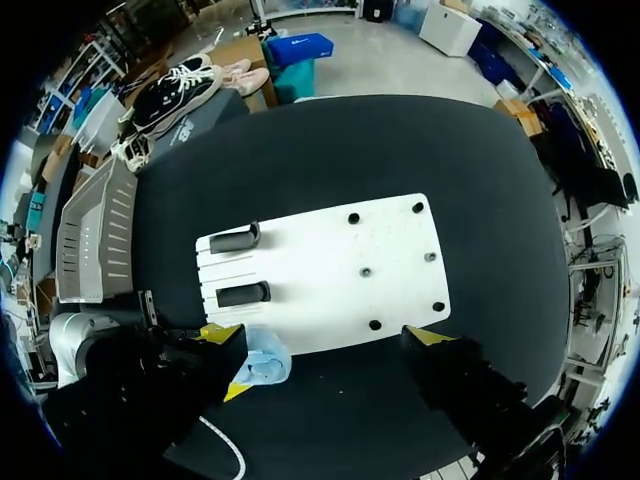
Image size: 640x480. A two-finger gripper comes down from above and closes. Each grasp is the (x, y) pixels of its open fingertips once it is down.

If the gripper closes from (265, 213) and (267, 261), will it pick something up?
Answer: Yes

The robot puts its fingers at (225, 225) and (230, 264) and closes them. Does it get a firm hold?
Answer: Yes

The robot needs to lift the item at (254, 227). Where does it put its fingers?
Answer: [[239, 224], [243, 260]]

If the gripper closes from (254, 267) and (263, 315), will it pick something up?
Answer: Yes

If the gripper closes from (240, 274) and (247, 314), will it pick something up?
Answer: Yes

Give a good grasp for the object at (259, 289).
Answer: [[245, 274], [252, 312]]

